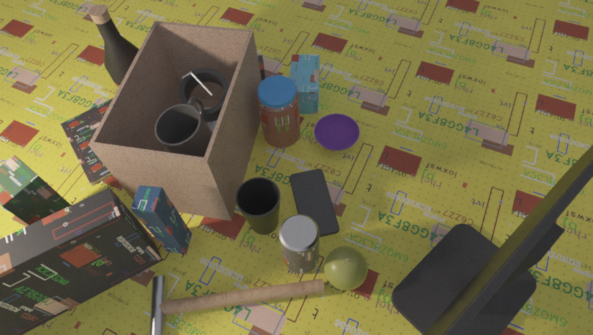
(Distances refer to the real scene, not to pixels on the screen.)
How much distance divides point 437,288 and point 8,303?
27.42 inches

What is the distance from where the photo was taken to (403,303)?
736 millimetres

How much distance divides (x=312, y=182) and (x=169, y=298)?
34.9cm

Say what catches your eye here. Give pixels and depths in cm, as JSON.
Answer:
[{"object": "mug", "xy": [183, 128], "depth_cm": 80.1}, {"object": "jar", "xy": [279, 111], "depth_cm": 81.7}, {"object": "bowl", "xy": [336, 132], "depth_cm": 94.0}]

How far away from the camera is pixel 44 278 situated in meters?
0.655

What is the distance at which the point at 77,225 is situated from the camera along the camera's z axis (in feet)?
2.056

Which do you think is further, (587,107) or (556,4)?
(556,4)

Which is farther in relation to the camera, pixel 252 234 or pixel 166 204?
pixel 252 234

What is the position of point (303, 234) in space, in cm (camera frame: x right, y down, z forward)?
(1.1, 11.0, 69.1)

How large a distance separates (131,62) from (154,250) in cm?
35.8

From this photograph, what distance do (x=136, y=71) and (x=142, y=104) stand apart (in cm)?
6.6

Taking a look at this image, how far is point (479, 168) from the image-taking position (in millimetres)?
881

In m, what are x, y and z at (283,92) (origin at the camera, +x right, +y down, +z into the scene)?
(-0.025, -0.144, 0.817)

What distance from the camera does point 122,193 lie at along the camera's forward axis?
88.7 centimetres

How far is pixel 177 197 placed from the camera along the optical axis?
31.27 inches

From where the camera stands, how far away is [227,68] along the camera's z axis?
0.902m

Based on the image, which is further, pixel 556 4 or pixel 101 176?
pixel 556 4

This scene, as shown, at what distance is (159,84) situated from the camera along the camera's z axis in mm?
874
